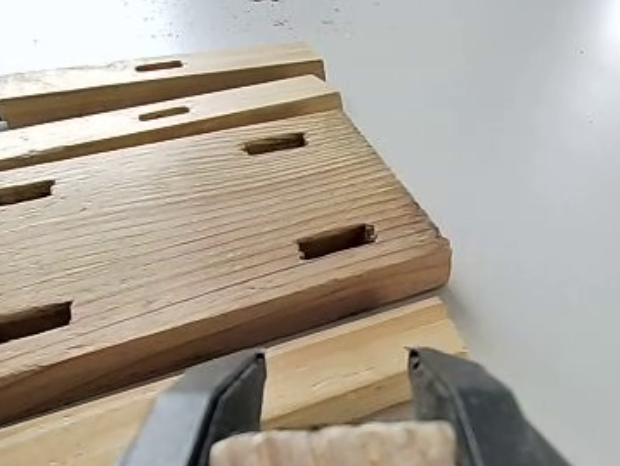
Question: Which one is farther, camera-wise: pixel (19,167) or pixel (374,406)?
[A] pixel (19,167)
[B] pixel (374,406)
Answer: [A]

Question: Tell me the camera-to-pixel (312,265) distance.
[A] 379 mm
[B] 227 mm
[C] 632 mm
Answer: [B]

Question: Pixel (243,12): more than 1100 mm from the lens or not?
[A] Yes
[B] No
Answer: [B]

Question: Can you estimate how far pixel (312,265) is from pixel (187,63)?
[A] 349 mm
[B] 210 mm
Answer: [B]

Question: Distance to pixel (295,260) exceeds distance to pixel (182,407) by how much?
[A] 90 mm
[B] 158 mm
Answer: [B]

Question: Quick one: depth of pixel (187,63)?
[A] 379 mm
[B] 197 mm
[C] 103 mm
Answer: [A]

